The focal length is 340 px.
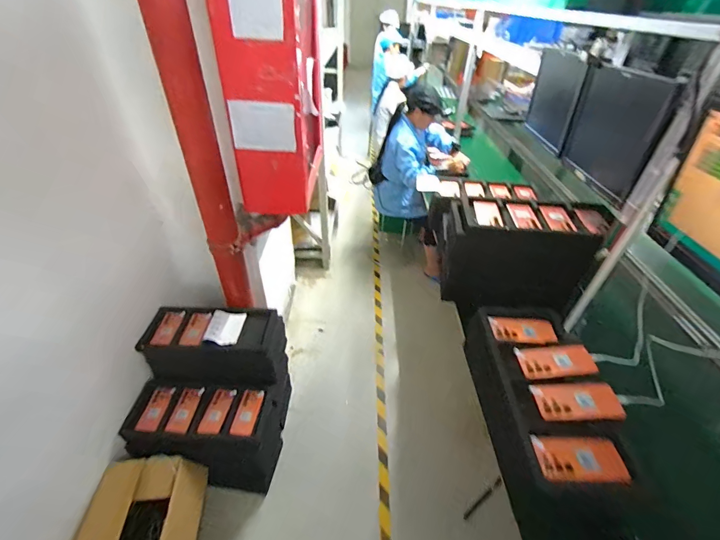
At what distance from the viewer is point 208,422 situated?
1260 mm

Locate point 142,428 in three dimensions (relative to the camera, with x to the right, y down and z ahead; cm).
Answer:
(-77.5, 56.6, 122.9)

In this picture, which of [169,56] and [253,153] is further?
[253,153]

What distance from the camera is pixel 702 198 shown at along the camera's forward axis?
736 millimetres

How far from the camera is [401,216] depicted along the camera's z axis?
2349 mm

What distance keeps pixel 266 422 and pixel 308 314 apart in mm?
995

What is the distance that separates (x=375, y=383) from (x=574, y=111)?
1.513m

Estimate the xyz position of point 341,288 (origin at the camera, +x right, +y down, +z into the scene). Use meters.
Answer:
(-0.150, 0.147, 2.724)

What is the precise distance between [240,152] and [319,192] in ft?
3.626

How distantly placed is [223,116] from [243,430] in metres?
1.083

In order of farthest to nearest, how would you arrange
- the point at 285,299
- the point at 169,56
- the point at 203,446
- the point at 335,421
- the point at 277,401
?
1. the point at 285,299
2. the point at 335,421
3. the point at 277,401
4. the point at 203,446
5. the point at 169,56

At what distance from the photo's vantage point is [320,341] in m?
2.109

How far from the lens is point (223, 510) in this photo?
124.7cm

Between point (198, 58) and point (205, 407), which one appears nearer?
point (198, 58)

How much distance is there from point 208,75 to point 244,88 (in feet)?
0.347

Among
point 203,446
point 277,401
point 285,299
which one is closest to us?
point 203,446

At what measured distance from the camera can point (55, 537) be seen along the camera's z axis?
43.95 inches

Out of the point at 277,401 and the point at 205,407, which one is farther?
the point at 277,401

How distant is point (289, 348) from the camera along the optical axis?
210.2 cm

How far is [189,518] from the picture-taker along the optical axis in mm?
1084

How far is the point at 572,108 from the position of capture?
1.164 m

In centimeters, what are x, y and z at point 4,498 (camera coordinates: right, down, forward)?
(-59.2, 38.1, 57.4)

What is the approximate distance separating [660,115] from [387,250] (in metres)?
2.187
